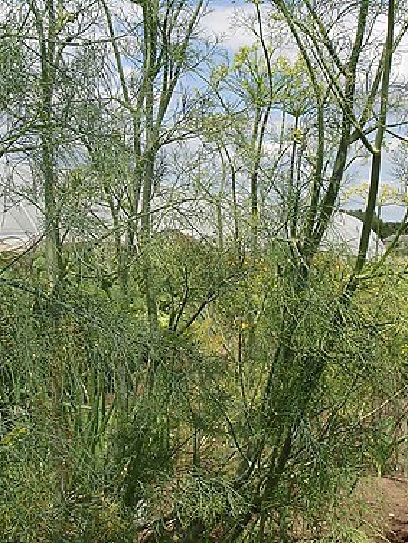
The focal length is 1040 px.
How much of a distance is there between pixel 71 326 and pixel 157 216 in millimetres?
989

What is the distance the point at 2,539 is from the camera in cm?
329

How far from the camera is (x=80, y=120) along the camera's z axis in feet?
11.4

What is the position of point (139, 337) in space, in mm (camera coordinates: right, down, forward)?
(-222, 226, 3564)

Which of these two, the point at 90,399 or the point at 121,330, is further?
the point at 90,399

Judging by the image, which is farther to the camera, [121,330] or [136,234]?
[136,234]

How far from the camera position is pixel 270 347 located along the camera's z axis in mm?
4315

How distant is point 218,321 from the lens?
4.46 metres

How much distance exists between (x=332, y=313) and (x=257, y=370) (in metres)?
0.76

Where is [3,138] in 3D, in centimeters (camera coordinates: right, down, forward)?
(-62, -41, 318)

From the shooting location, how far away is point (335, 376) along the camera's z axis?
4.12 metres

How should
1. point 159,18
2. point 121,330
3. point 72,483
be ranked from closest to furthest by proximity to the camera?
point 121,330 < point 72,483 < point 159,18

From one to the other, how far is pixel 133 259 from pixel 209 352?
626 mm

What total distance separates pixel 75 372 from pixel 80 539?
0.67 meters

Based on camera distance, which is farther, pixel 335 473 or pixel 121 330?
pixel 335 473

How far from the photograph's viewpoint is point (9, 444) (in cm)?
294

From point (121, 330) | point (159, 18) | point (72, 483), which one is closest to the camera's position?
point (121, 330)

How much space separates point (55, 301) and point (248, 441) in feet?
4.43

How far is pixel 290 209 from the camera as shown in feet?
13.3

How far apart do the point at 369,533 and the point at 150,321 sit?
6.42ft

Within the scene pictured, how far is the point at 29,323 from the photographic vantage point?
303 cm

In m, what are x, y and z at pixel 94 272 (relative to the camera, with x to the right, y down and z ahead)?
(-0.42, 0.01, 3.95)

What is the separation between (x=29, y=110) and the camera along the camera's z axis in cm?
334
